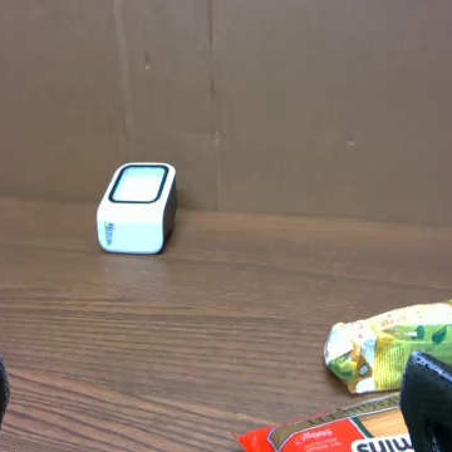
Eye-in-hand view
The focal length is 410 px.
> Along the direction of approach, how far does the green printed package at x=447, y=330 lie ahead of the tips?
7.0 inches
> Is the green printed package located on the left relative to the gripper in this image?
No
> Is the white barcode scanner located on the left relative to the gripper in this image?
Yes
> how far till the fingertips are even with the white barcode scanner
16.2 inches
